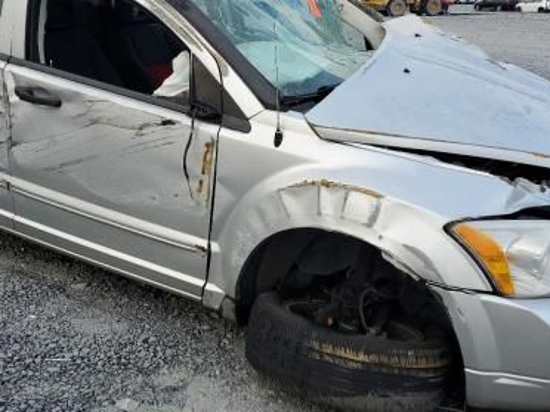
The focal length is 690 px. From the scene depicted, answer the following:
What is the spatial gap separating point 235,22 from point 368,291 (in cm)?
123

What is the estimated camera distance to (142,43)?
335cm

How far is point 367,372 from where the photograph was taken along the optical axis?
2.41 meters

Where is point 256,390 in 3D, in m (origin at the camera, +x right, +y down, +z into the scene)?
(-0.07, 0.72, 2.74)

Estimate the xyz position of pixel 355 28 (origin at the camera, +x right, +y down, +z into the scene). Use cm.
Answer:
(43, -95, 370)

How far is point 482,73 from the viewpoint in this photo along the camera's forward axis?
3.17 m

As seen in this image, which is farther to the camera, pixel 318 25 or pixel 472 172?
pixel 318 25

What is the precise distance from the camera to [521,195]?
2302mm

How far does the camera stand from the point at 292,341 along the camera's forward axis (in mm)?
2498

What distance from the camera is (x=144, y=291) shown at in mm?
3398

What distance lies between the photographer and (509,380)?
232 cm

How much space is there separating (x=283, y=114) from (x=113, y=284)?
1430 mm

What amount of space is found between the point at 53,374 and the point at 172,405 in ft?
1.68

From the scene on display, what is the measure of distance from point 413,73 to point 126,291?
5.57 feet

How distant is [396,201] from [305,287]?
0.64m

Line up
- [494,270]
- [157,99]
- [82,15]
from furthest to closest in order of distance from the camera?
1. [82,15]
2. [157,99]
3. [494,270]

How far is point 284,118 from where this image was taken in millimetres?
2533

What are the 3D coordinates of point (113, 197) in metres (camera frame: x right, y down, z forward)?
(-0.68, -0.04, 2.90)

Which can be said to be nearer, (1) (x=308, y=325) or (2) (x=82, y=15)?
(1) (x=308, y=325)

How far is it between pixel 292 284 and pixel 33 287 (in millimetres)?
1422

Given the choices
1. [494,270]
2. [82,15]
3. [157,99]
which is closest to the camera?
[494,270]

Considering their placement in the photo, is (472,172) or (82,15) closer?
(472,172)

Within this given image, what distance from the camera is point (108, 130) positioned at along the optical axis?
9.28 feet
